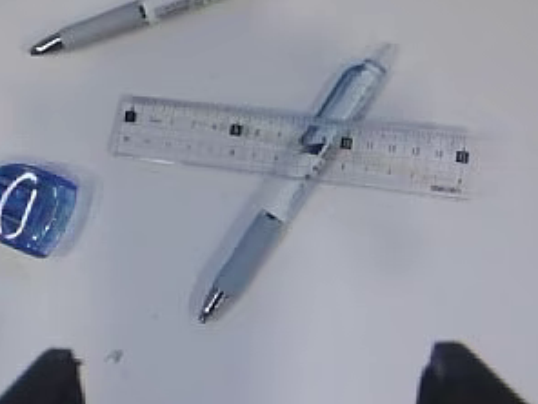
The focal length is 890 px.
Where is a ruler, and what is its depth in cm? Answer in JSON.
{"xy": [391, 155], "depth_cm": 39.4}
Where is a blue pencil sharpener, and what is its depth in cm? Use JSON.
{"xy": [24, 204], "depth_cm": 38.3}
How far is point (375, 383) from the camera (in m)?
0.384
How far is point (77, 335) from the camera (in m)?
0.394
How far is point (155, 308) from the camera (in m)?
0.394
